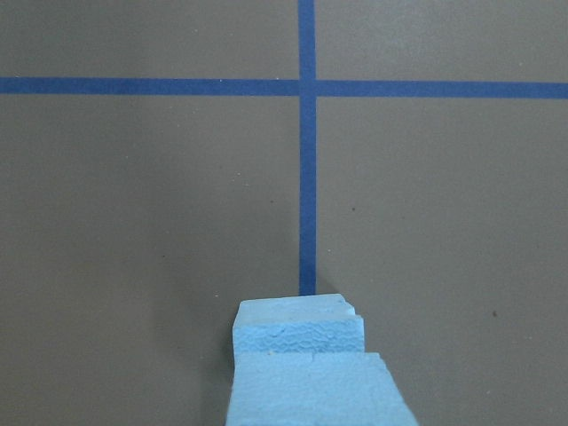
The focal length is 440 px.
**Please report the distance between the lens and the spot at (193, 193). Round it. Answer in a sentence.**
The depth of the spot at (193, 193) is 0.25 m.

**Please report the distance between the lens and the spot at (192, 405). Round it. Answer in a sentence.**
The depth of the spot at (192, 405) is 0.25 m.

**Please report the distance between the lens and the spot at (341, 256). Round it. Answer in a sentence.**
The depth of the spot at (341, 256) is 0.25 m.

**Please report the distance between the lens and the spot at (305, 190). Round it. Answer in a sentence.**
The depth of the spot at (305, 190) is 0.26 m.

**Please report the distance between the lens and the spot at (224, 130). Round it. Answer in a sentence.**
The depth of the spot at (224, 130) is 0.25 m.

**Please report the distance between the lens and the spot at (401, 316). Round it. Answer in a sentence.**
The depth of the spot at (401, 316) is 0.26 m.

